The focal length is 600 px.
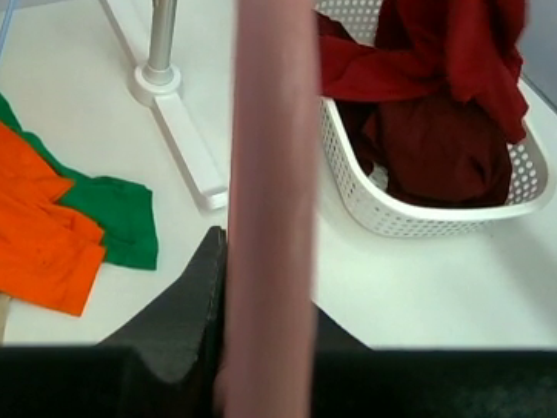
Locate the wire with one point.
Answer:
(266,102)

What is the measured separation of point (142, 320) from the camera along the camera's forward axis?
90 millimetres

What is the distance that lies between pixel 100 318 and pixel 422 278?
1.082 ft

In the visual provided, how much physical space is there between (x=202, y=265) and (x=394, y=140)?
21.64 inches

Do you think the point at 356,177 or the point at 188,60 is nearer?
the point at 356,177

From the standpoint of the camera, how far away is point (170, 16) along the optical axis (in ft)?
1.959

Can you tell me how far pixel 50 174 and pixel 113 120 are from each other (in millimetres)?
116

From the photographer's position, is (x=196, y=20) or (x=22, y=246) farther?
(x=196, y=20)

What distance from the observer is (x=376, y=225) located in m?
0.640

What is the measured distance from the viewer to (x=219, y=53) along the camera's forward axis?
0.761 meters

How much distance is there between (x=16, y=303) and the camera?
52.7cm

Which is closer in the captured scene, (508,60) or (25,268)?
(25,268)

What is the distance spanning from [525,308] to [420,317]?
0.125m

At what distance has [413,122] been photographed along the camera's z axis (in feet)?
2.067

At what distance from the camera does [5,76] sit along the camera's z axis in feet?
2.168

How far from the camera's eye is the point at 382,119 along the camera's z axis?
0.642 m

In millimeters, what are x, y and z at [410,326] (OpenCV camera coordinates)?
(130, 116, 613)

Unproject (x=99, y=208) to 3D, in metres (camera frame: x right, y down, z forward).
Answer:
(-0.176, -0.001, 0.581)
